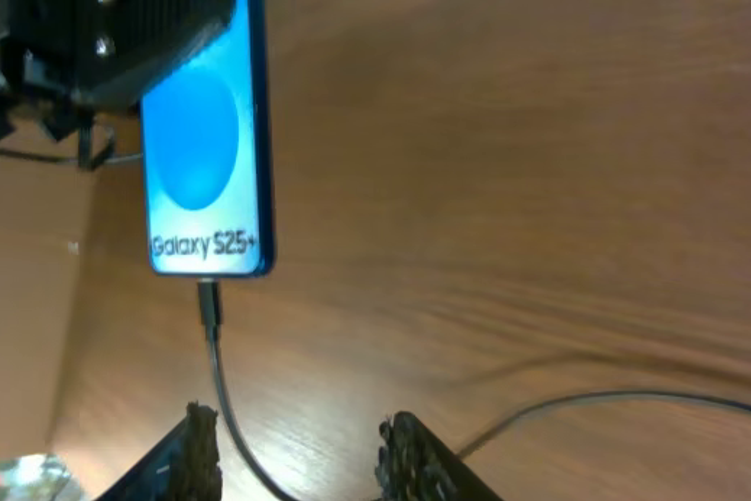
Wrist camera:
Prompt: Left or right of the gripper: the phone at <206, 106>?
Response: Left, judging by the image.

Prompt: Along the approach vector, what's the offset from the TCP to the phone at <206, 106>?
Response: That'd be 12 centimeters.

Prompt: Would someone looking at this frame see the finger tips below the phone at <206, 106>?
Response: Yes.

